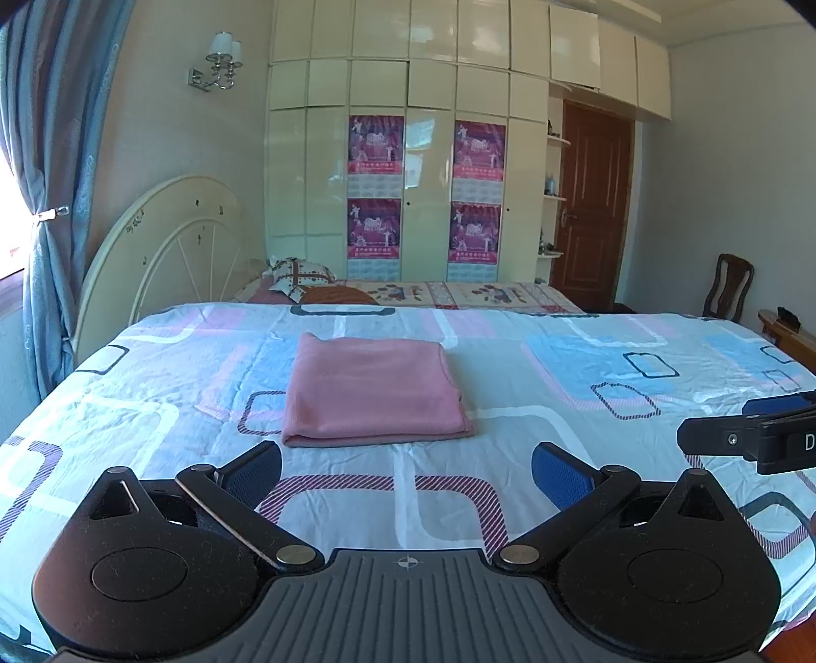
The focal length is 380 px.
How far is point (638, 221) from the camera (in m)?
3.24
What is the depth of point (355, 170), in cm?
249.1
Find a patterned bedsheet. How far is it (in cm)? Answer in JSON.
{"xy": [510, 367], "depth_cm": 67.4}
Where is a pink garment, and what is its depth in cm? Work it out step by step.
Position in the image: (375, 390)
Endpoints: (286, 389), (460, 389)
Size in the image = 460 - 286 = 174 px
True size: about 24.7 cm
Distance from the camera = focal length * true size / size in the image = 380 * 24.7 / 174 = 53.9 cm
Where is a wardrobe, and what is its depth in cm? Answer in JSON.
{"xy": [408, 169], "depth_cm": 252.8}
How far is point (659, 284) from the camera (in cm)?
303.6
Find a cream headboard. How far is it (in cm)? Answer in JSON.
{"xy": [169, 250], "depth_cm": 118.5}
